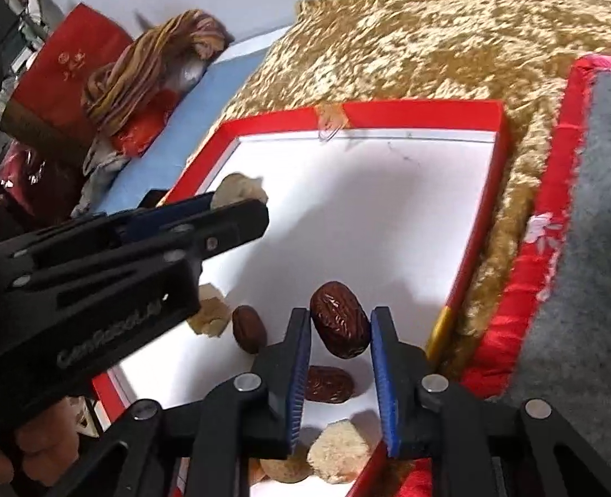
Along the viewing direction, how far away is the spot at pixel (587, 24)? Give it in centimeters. 14.2 cm.
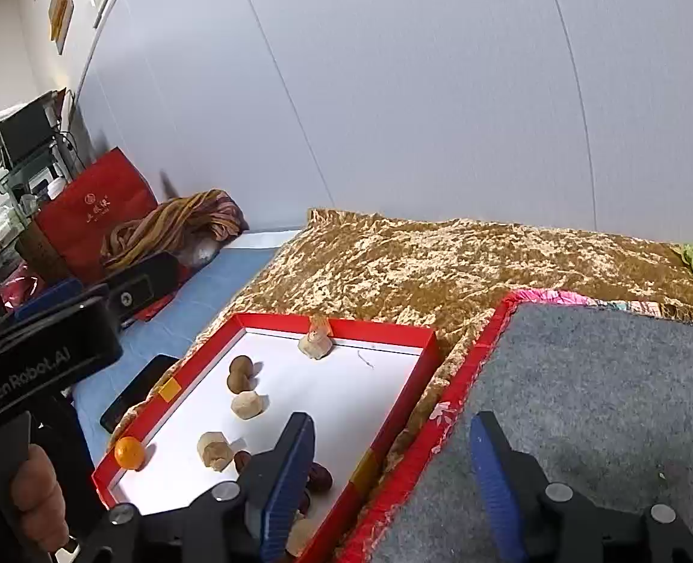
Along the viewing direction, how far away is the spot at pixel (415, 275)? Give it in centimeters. 38.6 cm.
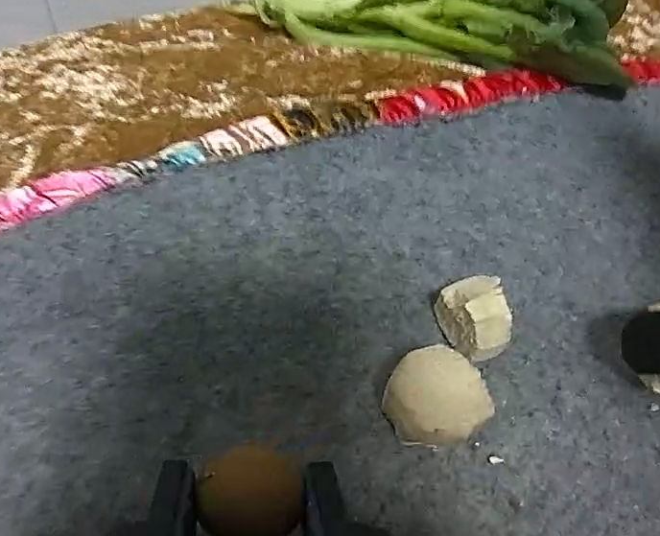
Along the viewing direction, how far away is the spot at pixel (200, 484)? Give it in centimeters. 11.2 cm.
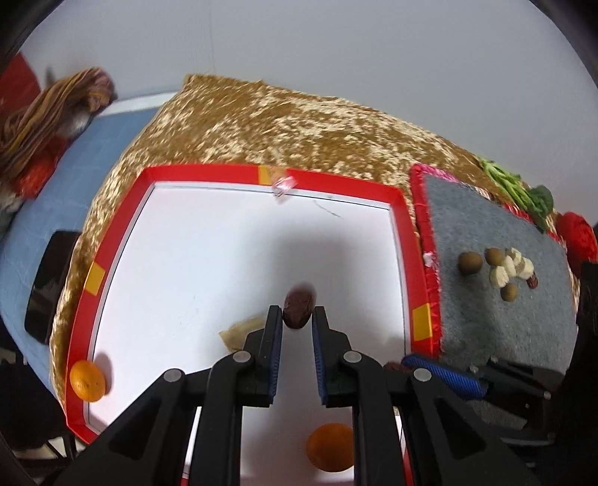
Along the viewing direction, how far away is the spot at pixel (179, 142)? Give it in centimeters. 23.9 cm.
